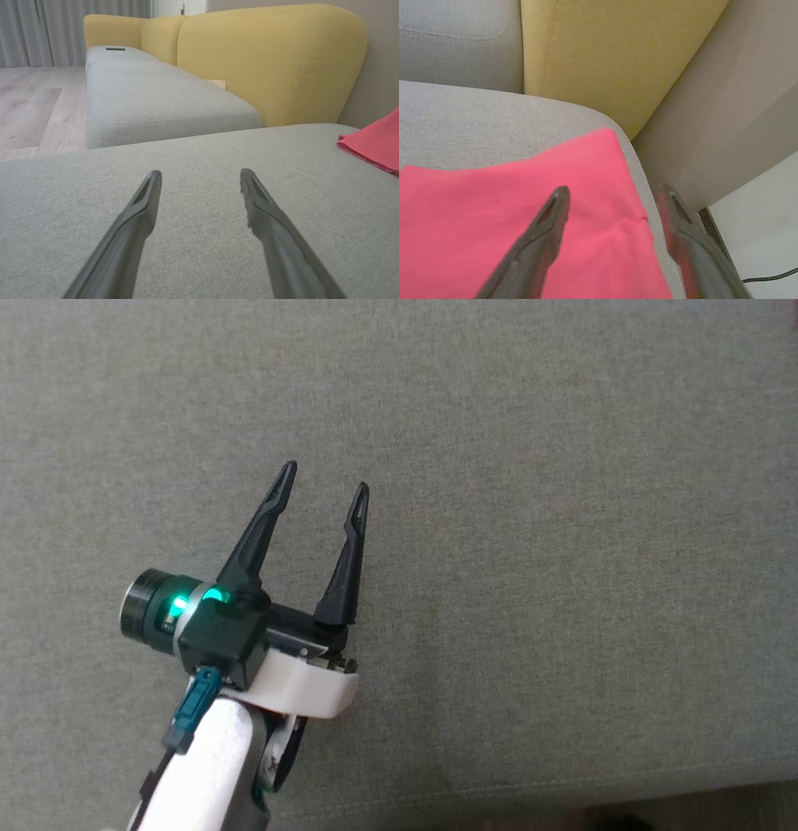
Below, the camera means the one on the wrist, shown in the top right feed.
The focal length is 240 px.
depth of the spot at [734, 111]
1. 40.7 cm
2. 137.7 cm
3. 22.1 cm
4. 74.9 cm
1
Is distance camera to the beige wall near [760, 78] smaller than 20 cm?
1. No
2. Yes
1
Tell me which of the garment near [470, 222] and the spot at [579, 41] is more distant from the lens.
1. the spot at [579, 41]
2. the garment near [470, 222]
1
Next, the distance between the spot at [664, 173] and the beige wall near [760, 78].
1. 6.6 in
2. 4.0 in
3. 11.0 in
3
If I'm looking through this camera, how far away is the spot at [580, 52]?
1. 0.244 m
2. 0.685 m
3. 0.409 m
3
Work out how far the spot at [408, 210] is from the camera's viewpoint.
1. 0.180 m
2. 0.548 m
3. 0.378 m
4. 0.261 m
1
